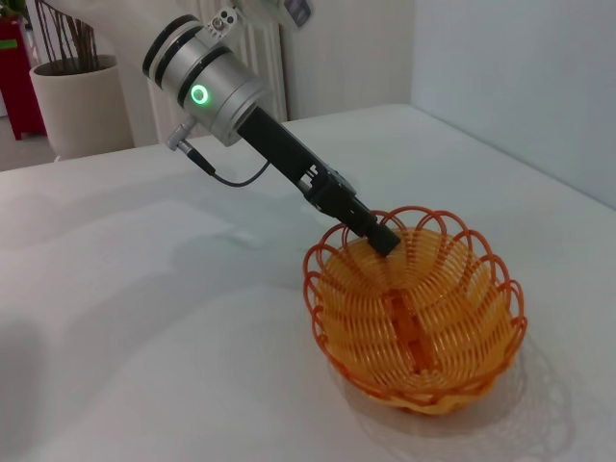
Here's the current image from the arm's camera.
the spot at pixel (539, 409) distance to camera: 33.2 cm
the basket located at (419, 328) depth from viewpoint: 38.6 cm
the spot at pixel (304, 213) or the potted plant located at (72, 107) farther away: the potted plant located at (72, 107)
farthest of the spot at pixel (555, 359) and the spot at pixel (296, 64): the spot at pixel (296, 64)
